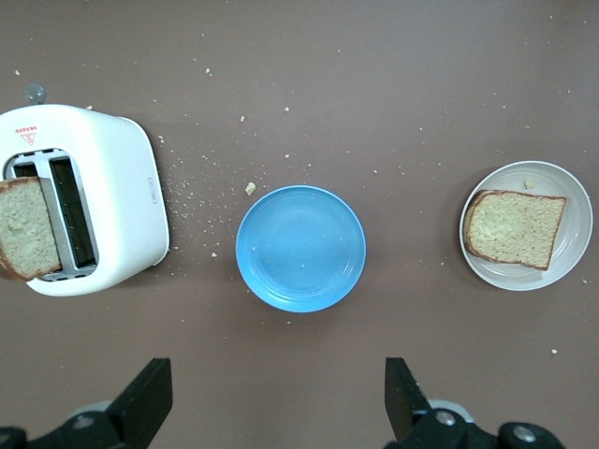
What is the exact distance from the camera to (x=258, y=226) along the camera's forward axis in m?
0.561

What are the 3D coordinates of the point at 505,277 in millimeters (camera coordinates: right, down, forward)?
(316, 76, 560)

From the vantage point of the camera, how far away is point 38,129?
395 mm

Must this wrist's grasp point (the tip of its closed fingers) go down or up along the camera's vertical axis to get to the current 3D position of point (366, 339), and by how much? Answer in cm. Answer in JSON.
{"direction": "down", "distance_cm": 11.9}

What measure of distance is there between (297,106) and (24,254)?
390mm

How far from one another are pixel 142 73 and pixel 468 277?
23.30 inches

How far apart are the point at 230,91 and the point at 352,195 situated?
0.241 meters

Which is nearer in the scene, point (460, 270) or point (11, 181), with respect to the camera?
point (11, 181)

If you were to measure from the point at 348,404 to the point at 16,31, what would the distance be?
0.778 meters

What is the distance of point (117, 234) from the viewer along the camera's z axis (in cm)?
42.3

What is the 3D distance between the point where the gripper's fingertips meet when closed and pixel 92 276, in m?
0.346

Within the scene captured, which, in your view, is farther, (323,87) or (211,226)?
(211,226)

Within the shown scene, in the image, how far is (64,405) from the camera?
0.626 metres

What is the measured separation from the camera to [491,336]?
58.7cm

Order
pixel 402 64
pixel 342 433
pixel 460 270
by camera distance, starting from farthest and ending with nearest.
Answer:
pixel 342 433 > pixel 460 270 > pixel 402 64

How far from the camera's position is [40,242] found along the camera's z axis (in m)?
0.400

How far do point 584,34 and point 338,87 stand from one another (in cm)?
35.8

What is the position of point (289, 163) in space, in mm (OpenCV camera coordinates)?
(-20, -100, 555)

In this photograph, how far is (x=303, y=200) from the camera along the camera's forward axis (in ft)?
1.813

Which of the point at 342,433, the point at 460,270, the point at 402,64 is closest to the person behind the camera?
the point at 402,64

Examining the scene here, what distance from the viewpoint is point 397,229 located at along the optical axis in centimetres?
56.6

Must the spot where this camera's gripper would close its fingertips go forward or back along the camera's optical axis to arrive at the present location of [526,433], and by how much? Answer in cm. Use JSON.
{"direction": "back", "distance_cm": 7.1}

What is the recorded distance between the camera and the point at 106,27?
53.0 centimetres

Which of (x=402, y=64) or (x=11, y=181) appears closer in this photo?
(x=11, y=181)

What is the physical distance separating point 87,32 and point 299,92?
32.6 cm

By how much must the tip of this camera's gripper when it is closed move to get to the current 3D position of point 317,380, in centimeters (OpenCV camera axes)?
(3.6, 19.3, 44.3)

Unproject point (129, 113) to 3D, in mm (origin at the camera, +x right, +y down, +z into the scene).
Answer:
(-263, -175, 548)
